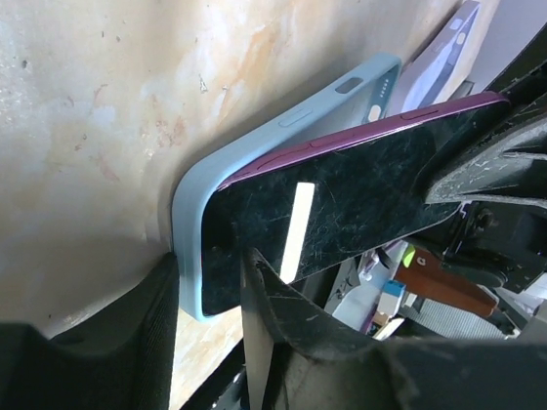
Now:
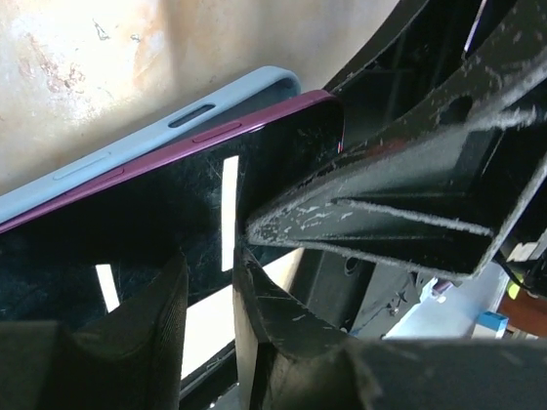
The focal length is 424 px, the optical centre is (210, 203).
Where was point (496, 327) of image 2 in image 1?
[398, 294]
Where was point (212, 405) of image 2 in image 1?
[214, 405]
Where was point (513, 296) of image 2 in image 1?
[407, 264]
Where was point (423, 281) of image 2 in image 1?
[362, 265]
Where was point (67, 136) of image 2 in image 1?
[162, 186]
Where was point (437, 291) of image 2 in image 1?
[365, 271]
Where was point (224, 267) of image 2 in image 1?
hidden
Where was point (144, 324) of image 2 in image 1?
on the gripper
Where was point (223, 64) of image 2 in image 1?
[275, 104]
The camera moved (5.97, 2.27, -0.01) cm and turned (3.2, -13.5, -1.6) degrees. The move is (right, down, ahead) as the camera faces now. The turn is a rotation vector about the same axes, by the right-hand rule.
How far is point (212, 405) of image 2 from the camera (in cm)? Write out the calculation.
Match in image 1: (214, 405)
Lens distortion: small
Corrected for the turn = (214, 405) rotated by (-3.2, 13.5, 1.6) degrees = (311, 443)
Disparity in x = 311 - 212 = 99 px
Pixels from centre = 311 - 210 = 101 px
Depth = (focal length × move right - pixels from centre × move ahead) / disparity = (424 × 5.97 - 101 × (-0.01)) / 99 = (2531.28 - (-1.01)) / 99 = 2532.29 / 99 = 25.6 cm
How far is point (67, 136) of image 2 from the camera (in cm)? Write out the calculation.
Match in image 1: (162, 186)
Lens distortion: small
Corrected for the turn = (162, 186) rotated by (-3.2, 13.5, 1.6) degrees = (263, 210)
Disparity in x = 263 - 67 = 196 px
Pixels from centre = 263 - 210 = 53 px
Depth = (focal length × move right - pixels from centre × move ahead) / disparity = (424 × 5.97 - 53 × (-0.01)) / 196 = (2531.28 - (-0.53)) / 196 = 2531.81 / 196 = 12.9 cm
